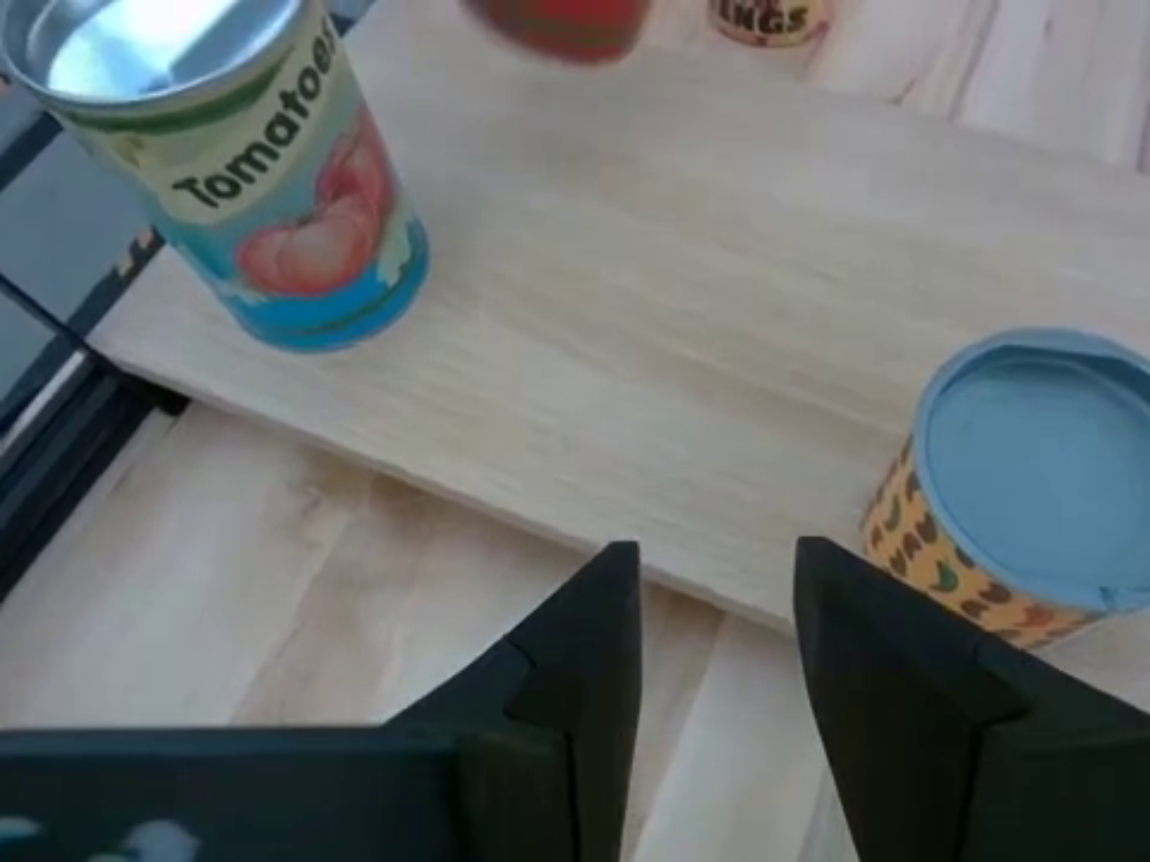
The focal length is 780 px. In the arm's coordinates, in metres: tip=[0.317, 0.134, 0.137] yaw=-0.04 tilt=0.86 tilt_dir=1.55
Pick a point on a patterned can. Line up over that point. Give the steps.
Patterned can: at (1050, 516)
Where the gripper would land: (692, 731)
Error right in the picture ≈ 0.074 m
Error up in the picture ≈ 0.028 m
Picture right, in the arm's axes = (cos(yaw), sin(yaw)) = (cos(-0.04), sin(-0.04)) = (0.999, -0.040)
Picture up, in the arm's axes = (-sin(yaw), cos(yaw)) = (0.040, 0.999)
Move = error right × picture right + error up × picture up = 0.074 × (0.999, -0.040) + 0.028 × (0.040, 0.999) = (0.075, 0.025) m
New position = tip + move = (0.317, 0.134) + (0.075, 0.025) = (0.392, 0.159) m
Distance to move = √(0.075² + 0.025²) = 0.079 m
Already lined up (within 0.02 m)? 0.079 ≥ 0.02, so no
